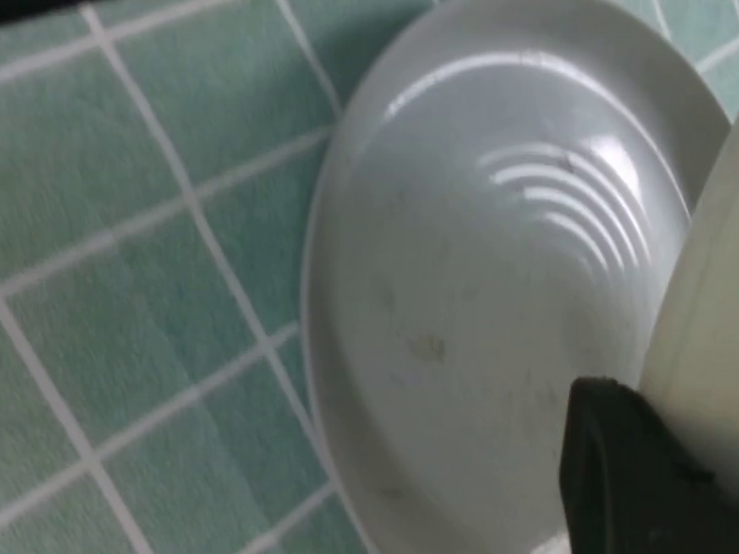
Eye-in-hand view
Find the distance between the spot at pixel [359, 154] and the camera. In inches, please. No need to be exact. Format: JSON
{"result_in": 8}
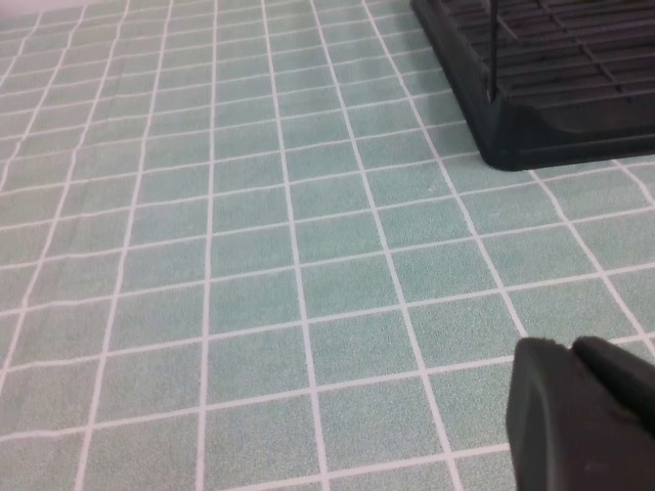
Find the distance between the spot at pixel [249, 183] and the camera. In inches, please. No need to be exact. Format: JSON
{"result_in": 16}
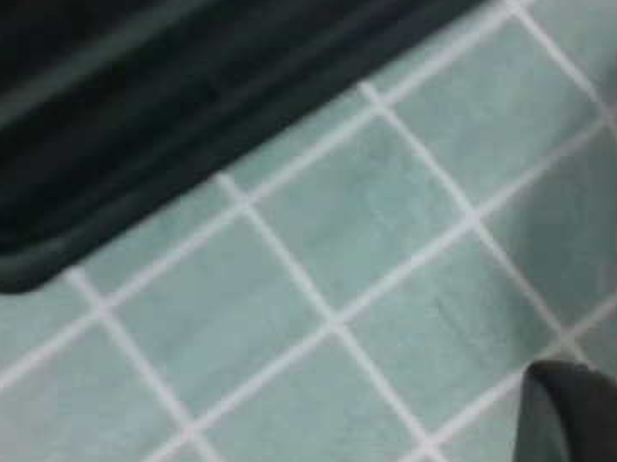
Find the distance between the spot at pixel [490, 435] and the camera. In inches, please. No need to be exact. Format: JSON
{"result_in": 11}
